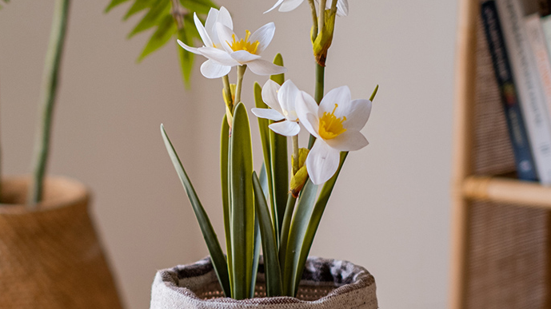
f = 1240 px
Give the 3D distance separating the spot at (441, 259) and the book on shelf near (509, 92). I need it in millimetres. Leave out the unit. 485
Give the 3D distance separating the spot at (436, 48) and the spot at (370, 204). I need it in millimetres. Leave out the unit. 276
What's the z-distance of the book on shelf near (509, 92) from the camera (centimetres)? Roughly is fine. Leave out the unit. 144
